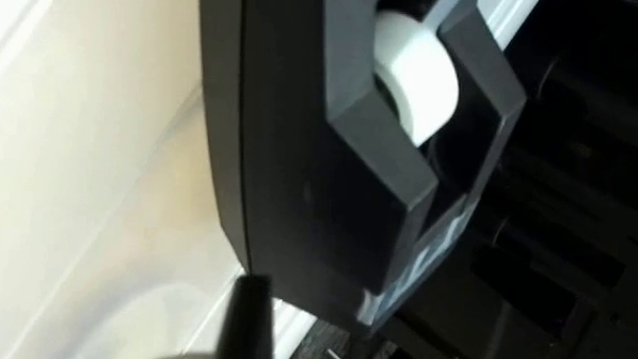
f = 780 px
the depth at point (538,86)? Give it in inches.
about 31.2 inches
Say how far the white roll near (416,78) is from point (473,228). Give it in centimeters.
about 84.3 centimeters
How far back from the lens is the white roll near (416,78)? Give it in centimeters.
about 19.6 centimeters
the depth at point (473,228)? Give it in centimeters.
about 101.5 centimeters
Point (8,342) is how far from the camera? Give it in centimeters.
about 22.4 centimeters
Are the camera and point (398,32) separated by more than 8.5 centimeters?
yes
